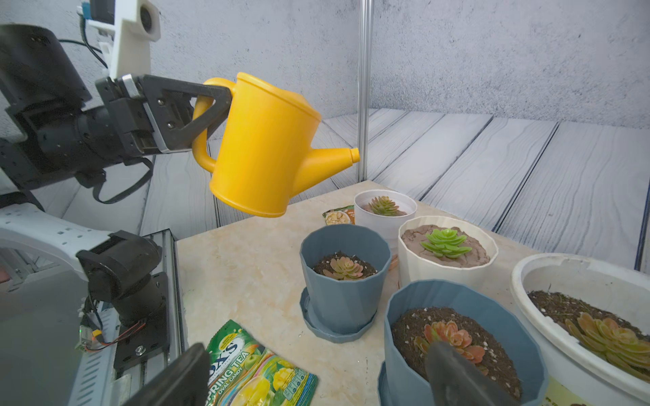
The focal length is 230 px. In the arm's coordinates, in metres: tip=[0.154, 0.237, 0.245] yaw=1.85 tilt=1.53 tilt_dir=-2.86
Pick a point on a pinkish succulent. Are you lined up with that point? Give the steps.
Pinkish succulent: pixel (343, 269)
Where the gripper would land if lowered vertically: below the image
Error right in the image ≈ 0.024 m
Error up in the image ≈ 0.220 m
Image right, in the arm's axes = (cos(yaw), sin(yaw)) = (cos(1.85), sin(1.85)) = (-0.276, 0.961)
Image up, in the arm's axes = (-sin(yaw), cos(yaw)) = (-0.961, -0.276)
Move = error right * image right + error up * image up = 0.024 * (-0.276, 0.961) + 0.220 * (-0.961, -0.276) = (-0.218, -0.038) m
Target = tip + move = (0.154, 0.237) + (-0.218, -0.038) = (-0.064, 0.199) m
Distance to move = sqrt((-0.218)^2 + (-0.038)^2) = 0.221 m
Lined up (within 0.02 m)? 0.221 >= 0.02, so no
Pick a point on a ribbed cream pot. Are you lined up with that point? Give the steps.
Ribbed cream pot: pixel (447, 272)
Where the gripper would land if lowered vertically: below the image
Error right in the image ≈ 0.156 m
Error up in the image ≈ 0.172 m
Image right, in the arm's axes = (cos(yaw), sin(yaw)) = (cos(1.85), sin(1.85)) = (-0.276, 0.961)
Image up, in the arm's axes = (-sin(yaw), cos(yaw)) = (-0.961, -0.276)
Move = error right * image right + error up * image up = 0.156 * (-0.276, 0.961) + 0.172 * (-0.961, -0.276) = (-0.208, 0.102) m
Target = tip + move = (0.154, 0.237) + (-0.208, 0.102) = (-0.054, 0.339) m
Distance to move = sqrt((-0.208)^2 + 0.102^2) = 0.232 m
Lined up (within 0.02 m)? 0.232 >= 0.02, so no
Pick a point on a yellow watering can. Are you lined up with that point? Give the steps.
Yellow watering can: pixel (267, 147)
Where the gripper would land if lowered vertically: below the image
Error right in the image ≈ -0.053 m
Error up in the image ≈ 0.167 m
Image right, in the arm's axes = (cos(yaw), sin(yaw)) = (cos(1.85), sin(1.85)) = (-0.276, 0.961)
Image up, in the arm's axes = (-sin(yaw), cos(yaw)) = (-0.961, -0.276)
Move = error right * image right + error up * image up = -0.053 * (-0.276, 0.961) + 0.167 * (-0.961, -0.276) = (-0.146, -0.097) m
Target = tip + move = (0.154, 0.237) + (-0.146, -0.097) = (0.008, 0.140) m
Distance to move = sqrt((-0.146)^2 + (-0.097)^2) = 0.175 m
Lined up (within 0.02 m)? 0.175 >= 0.02, so no
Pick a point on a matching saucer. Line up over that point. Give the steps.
Matching saucer: pixel (332, 336)
Where the gripper would land if lowered vertically: below the image
Error right in the image ≈ 0.002 m
Error up in the image ≈ 0.165 m
Image right, in the arm's axes = (cos(yaw), sin(yaw)) = (cos(1.85), sin(1.85)) = (-0.276, 0.961)
Image up, in the arm's axes = (-sin(yaw), cos(yaw)) = (-0.961, -0.276)
Move = error right * image right + error up * image up = 0.002 * (-0.276, 0.961) + 0.165 * (-0.961, -0.276) = (-0.159, -0.044) m
Target = tip + move = (0.154, 0.237) + (-0.159, -0.044) = (-0.005, 0.193) m
Distance to move = sqrt((-0.159)^2 + (-0.044)^2) = 0.165 m
Lined up before moving (within 0.02 m)? 0.165 >= 0.02, so no
